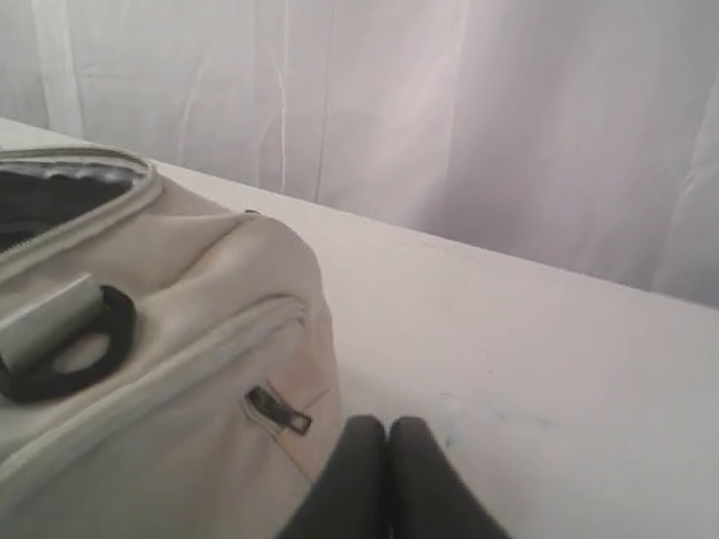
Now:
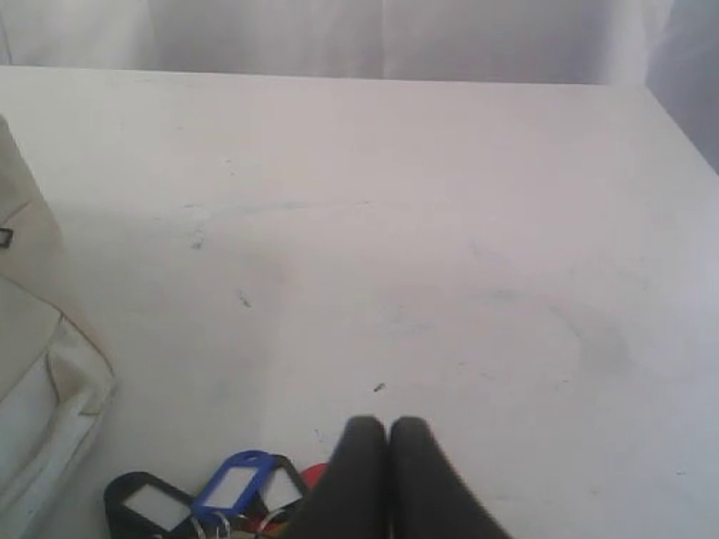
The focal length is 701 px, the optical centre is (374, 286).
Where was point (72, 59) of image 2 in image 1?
[366, 201]
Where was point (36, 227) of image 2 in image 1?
[328, 415]
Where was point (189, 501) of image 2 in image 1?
out of view
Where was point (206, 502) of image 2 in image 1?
out of view
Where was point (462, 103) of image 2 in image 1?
out of view
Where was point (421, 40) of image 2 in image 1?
[705, 260]
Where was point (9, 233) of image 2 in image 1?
[308, 420]
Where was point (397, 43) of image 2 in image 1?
[677, 256]
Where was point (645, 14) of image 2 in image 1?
out of view
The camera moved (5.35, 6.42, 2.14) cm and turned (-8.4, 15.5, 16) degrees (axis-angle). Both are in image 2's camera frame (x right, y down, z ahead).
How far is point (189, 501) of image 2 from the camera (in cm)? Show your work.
Same point in image 1: out of view, so can't triangulate
Estimated depth ≈ 28.6 cm
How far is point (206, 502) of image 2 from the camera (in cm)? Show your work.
Same point in image 1: out of view, so can't triangulate
Estimated depth ≈ 28.4 cm
